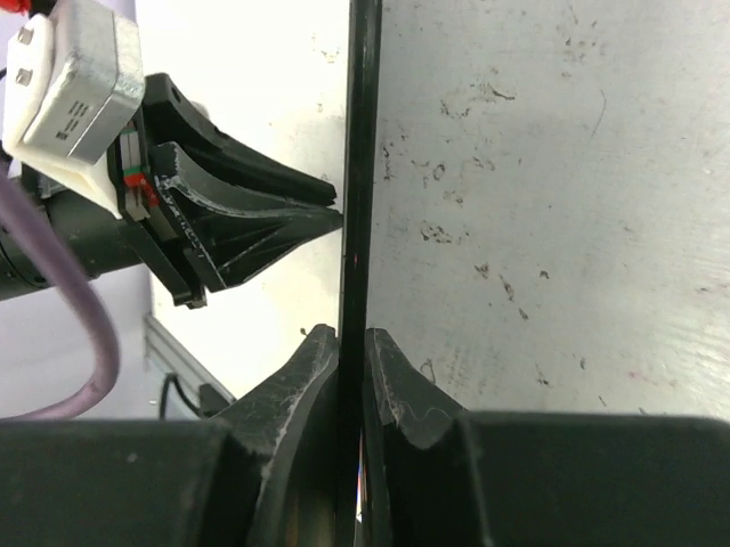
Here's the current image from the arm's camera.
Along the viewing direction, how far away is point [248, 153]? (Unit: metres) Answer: Estimated at 0.266 m.
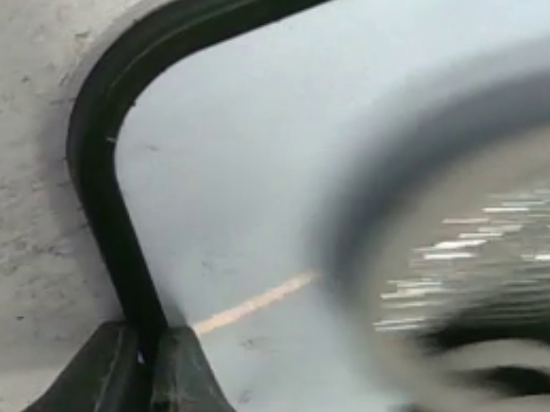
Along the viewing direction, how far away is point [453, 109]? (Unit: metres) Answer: Estimated at 0.143 m.
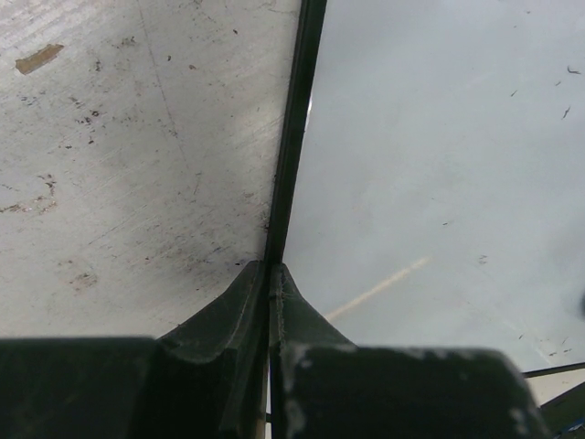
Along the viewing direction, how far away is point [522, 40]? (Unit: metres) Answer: Estimated at 0.133 m.
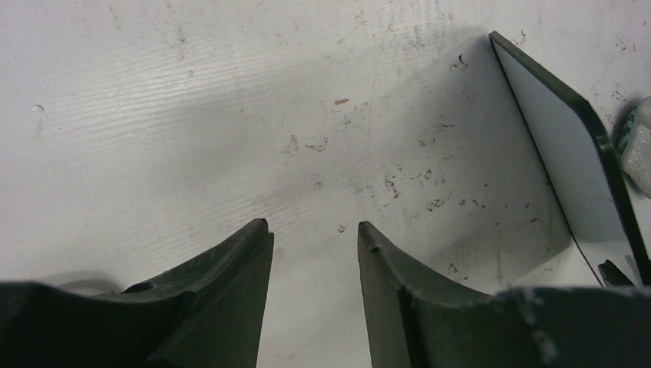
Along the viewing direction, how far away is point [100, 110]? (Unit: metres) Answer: Estimated at 0.215 m.
